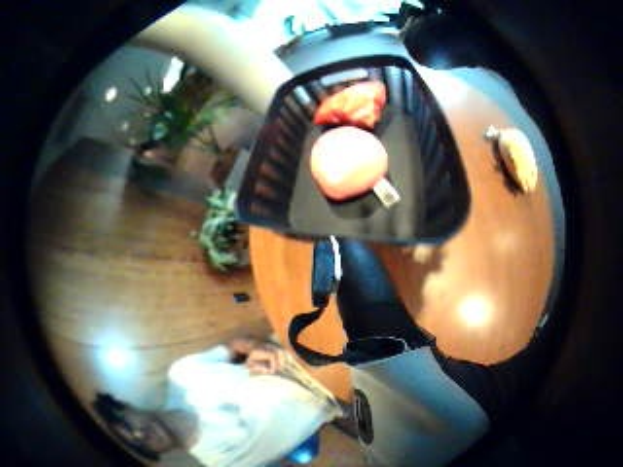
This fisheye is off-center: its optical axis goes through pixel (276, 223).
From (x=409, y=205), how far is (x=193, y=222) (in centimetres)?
186.6

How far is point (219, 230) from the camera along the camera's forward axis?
1.087 meters

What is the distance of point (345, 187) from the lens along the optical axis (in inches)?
8.53

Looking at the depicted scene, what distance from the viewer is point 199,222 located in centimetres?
171.2

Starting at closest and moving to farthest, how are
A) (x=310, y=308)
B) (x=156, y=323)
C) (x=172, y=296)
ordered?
(x=310, y=308) → (x=156, y=323) → (x=172, y=296)

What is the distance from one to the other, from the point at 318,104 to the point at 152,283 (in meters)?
1.122

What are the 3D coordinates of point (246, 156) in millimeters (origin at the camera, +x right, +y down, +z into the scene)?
(-372, -824, 1742)

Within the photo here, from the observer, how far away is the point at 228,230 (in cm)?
115.5

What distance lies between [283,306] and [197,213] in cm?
197.3

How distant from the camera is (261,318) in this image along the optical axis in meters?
0.916

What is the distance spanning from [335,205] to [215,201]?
1.148 m

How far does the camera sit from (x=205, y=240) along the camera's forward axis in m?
0.973

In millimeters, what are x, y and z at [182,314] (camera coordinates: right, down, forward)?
(-498, 481, 631)

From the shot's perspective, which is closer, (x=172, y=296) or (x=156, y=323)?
(x=156, y=323)

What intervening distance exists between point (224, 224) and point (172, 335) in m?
0.820

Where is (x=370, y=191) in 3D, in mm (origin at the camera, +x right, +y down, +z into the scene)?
(165, -56, 235)

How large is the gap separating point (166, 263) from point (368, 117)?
124.3cm

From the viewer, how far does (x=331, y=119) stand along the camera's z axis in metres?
0.282

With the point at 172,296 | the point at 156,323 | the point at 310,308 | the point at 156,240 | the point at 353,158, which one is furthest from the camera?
the point at 156,240

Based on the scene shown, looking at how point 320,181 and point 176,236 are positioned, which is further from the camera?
point 176,236

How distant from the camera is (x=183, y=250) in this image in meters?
1.116

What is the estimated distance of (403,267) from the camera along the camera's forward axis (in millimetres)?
187

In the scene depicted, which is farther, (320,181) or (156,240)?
(156,240)
